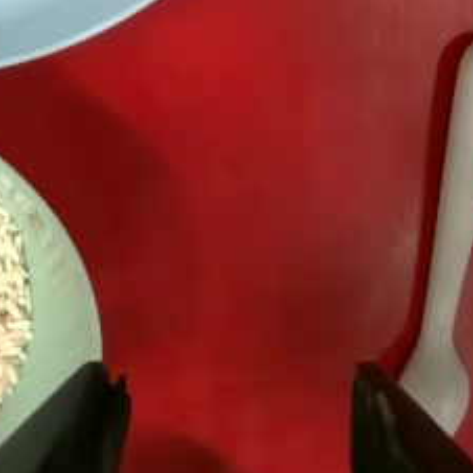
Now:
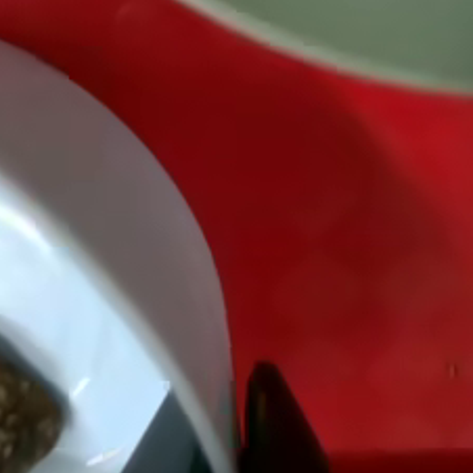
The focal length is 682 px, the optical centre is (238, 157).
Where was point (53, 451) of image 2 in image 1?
out of view
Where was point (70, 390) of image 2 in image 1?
out of view
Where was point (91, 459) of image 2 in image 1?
out of view
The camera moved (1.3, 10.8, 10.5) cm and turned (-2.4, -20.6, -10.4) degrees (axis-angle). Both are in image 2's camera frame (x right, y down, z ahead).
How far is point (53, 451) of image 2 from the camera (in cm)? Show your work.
Match in image 1: out of view, so can't triangulate
Depth ≈ 11.8 cm
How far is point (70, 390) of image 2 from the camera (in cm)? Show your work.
Match in image 1: out of view, so can't triangulate
Depth ≈ 11.3 cm
